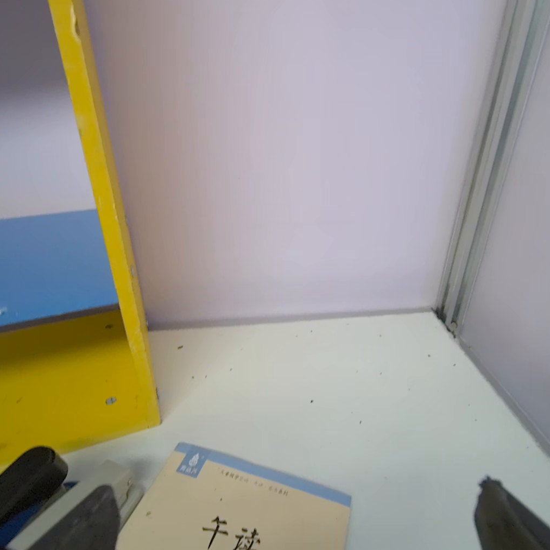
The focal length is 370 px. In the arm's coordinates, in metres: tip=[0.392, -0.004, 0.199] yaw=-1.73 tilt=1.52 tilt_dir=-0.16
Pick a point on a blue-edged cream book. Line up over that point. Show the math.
Blue-edged cream book: pixel (233, 548)
Spot straight below the gripper: below the image
Gap right in the image ~ -0.048 m
Gap up in the image ~ 0.083 m
Image right, in the arm's axes = (cos(yaw), sin(yaw)) = (cos(-1.73), sin(-1.73)) = (-0.159, -0.987)
Image up, in the arm's axes = (-sin(yaw), cos(yaw)) = (0.987, -0.159)
Move = gap right * image right + gap up * image up = -0.048 * (-0.159, -0.987) + 0.083 * (0.987, -0.159) = (0.090, 0.034) m
Target = tip + move = (0.392, -0.004) + (0.090, 0.034) = (0.482, 0.030) m
Length of the move = sqrt(0.090**2 + 0.034**2) = 0.096 m
Lined up before moving (within 0.02 m)? 0.096 >= 0.02, so no
